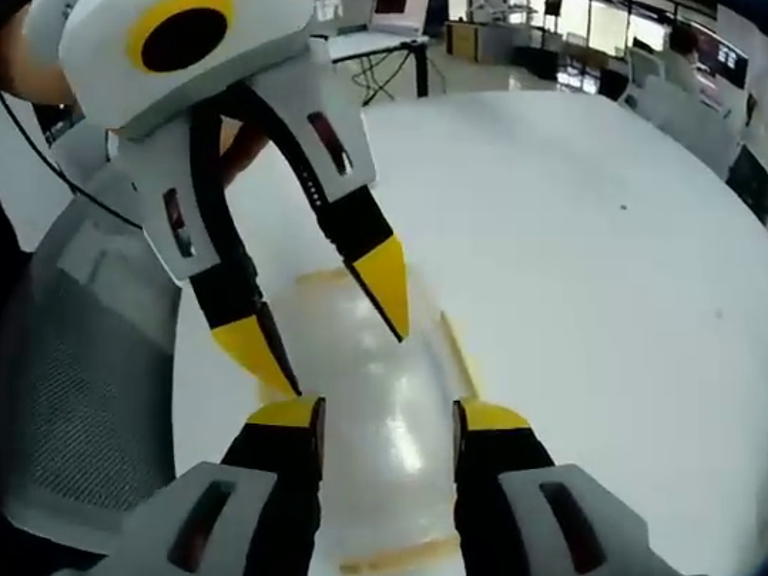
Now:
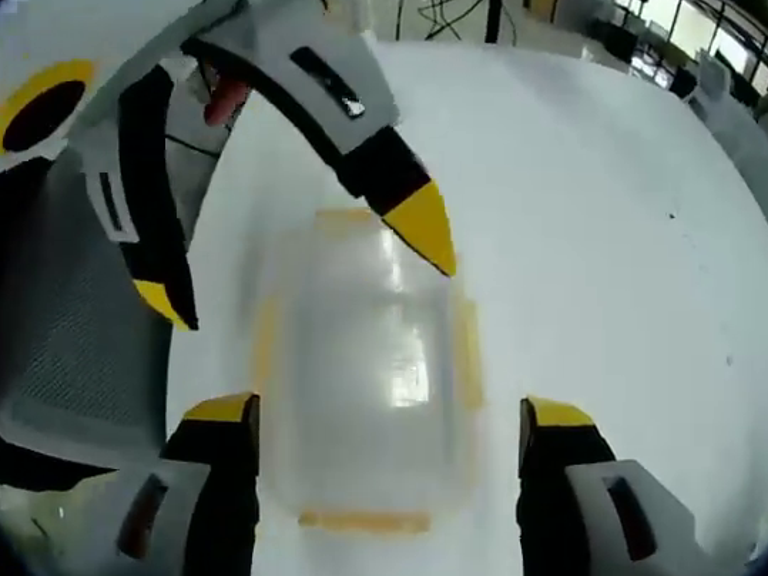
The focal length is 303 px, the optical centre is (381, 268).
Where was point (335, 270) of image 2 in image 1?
[321, 332]
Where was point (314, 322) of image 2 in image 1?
[311, 384]
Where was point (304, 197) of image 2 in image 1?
[278, 270]
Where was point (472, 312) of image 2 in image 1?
[460, 342]
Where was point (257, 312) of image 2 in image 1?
[253, 385]
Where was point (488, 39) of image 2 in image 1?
[419, 93]
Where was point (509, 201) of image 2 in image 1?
[470, 235]
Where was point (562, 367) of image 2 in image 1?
[559, 368]
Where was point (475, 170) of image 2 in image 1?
[432, 215]
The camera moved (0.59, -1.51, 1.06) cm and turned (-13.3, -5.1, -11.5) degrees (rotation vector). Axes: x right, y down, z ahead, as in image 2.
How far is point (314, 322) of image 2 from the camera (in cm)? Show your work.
Match in image 1: (311, 384)
Lens distortion: too large to triangulate
Depth ~ 22.9 cm
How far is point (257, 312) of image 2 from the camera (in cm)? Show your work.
Match in image 1: (253, 385)
Lens distortion: too large to triangulate
Depth ~ 23.6 cm
